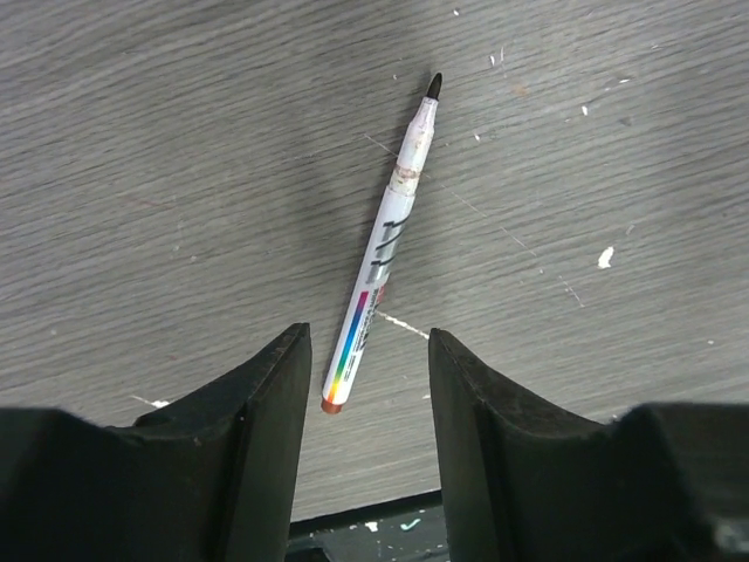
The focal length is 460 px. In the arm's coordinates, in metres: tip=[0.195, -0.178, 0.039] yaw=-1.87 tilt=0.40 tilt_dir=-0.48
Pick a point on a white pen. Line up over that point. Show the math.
White pen: at (399, 196)
Spot straight below the gripper: (364, 302)
Gap right in the picture ≈ 0.010 m
Gap up in the picture ≈ 0.041 m
Picture right, in the arm's axes = (cos(yaw), sin(yaw)) = (cos(-1.87), sin(-1.87)) = (-0.295, -0.956)
Picture up, in the arm's axes = (-sin(yaw), cos(yaw)) = (0.956, -0.295)
Move = gap right × picture right + gap up × picture up = 0.010 × (-0.295, -0.956) + 0.041 × (0.956, -0.295) = (0.036, -0.022) m
Target = tip + move = (0.195, -0.178) + (0.036, -0.022) = (0.231, -0.200) m
Distance to move = √(0.036² + (-0.022)²) = 0.042 m
Lined up already (within 0.02 m)? 0.042 ≥ 0.02, so no
